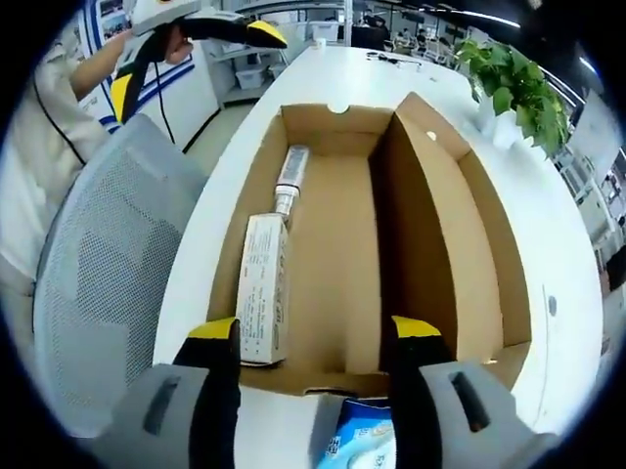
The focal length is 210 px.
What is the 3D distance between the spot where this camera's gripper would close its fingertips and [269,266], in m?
0.056

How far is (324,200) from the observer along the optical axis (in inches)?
10.03

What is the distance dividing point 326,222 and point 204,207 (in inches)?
6.73

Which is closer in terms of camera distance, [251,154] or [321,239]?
[321,239]

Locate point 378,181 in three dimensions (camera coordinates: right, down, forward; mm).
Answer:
(89, -69, 270)

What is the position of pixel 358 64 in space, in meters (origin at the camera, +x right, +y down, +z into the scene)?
(0.193, -0.715, 0.657)

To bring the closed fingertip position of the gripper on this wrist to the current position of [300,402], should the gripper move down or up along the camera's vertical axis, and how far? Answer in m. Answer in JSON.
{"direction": "down", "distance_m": 0.103}

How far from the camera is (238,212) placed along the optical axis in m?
0.154

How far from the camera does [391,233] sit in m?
0.219

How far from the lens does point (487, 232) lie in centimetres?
20.4

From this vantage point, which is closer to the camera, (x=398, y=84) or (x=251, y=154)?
(x=251, y=154)

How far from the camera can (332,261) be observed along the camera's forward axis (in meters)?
0.214

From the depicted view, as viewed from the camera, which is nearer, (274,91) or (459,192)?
(459,192)

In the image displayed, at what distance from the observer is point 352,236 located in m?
0.228

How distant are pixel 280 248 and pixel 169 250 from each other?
20.9 centimetres

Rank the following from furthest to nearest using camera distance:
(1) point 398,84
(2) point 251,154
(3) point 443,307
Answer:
(1) point 398,84, (2) point 251,154, (3) point 443,307

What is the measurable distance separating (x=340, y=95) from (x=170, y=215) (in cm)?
46.9

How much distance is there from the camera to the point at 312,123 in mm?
249

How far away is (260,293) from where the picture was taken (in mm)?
137

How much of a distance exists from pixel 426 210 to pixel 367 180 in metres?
0.133

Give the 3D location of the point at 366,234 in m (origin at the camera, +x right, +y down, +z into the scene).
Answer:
(0.060, 0.004, 0.228)

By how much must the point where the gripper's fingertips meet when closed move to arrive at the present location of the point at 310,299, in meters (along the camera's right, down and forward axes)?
(-0.014, 0.011, 0.065)

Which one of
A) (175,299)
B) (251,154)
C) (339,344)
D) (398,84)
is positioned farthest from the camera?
(398,84)

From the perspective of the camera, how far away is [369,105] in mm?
410

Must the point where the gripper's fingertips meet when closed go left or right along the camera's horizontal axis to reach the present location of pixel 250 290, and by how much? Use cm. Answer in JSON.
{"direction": "left", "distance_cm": 5.6}

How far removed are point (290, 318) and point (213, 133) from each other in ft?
6.974

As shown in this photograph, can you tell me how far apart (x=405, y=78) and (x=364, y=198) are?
699 millimetres
